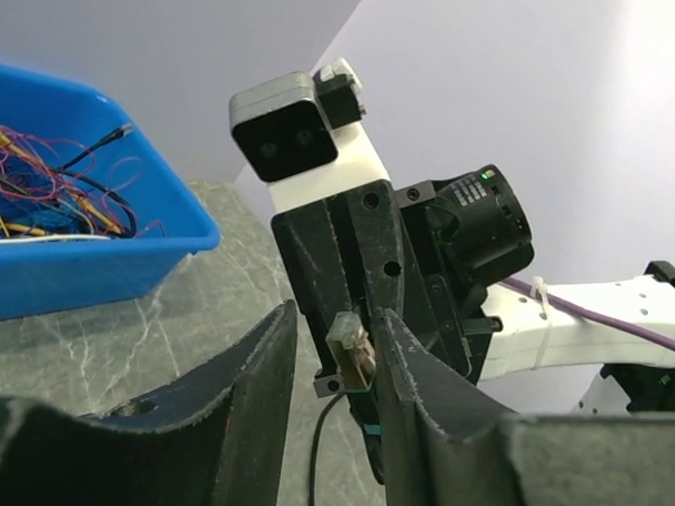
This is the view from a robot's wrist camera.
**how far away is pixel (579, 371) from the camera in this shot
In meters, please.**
0.779

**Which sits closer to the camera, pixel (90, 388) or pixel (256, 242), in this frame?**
pixel (90, 388)

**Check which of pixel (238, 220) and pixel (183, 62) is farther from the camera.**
pixel (238, 220)

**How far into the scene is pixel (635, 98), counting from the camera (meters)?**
0.707

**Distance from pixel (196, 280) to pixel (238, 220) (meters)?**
0.245

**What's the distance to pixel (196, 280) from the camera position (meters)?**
0.745

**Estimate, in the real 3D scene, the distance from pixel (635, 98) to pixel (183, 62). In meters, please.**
0.665

